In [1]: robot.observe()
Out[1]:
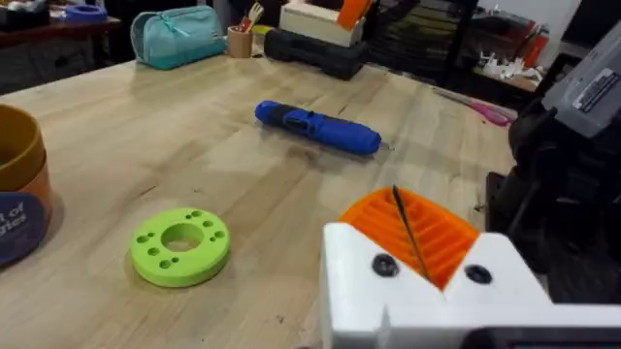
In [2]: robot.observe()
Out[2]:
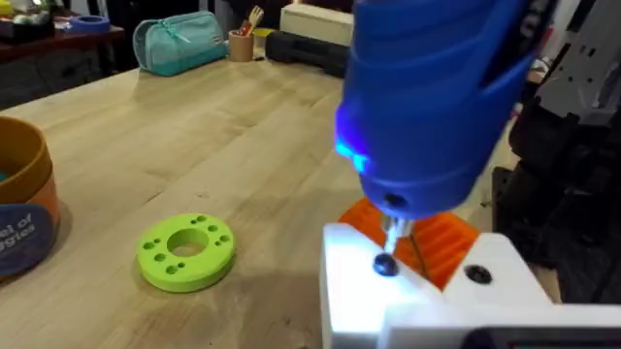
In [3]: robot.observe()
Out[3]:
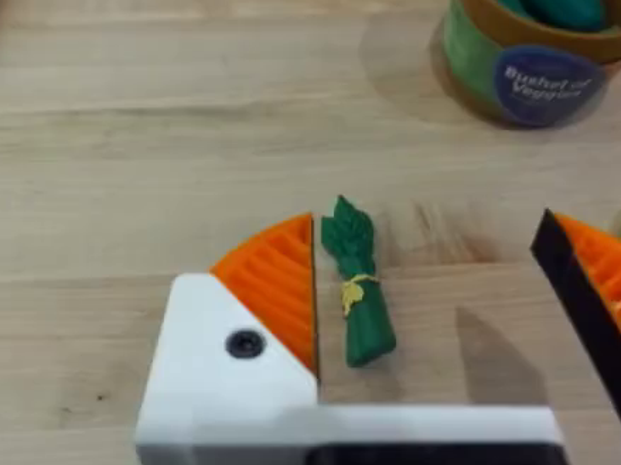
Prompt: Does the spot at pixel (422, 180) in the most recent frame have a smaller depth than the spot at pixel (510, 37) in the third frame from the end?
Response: yep

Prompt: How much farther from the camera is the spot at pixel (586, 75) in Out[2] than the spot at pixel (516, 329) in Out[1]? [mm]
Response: 265

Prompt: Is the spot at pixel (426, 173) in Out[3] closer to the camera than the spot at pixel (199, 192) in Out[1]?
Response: yep

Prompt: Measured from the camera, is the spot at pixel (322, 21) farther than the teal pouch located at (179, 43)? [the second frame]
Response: yep

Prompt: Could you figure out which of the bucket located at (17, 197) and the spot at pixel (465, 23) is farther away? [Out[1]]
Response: spot at pixel (465, 23)

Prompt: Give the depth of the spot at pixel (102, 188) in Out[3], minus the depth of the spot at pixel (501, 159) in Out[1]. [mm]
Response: -411

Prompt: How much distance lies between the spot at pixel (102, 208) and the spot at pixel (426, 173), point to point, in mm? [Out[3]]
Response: 152

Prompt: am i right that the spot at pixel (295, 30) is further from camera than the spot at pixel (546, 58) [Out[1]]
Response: nope

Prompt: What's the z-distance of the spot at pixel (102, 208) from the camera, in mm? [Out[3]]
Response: 235

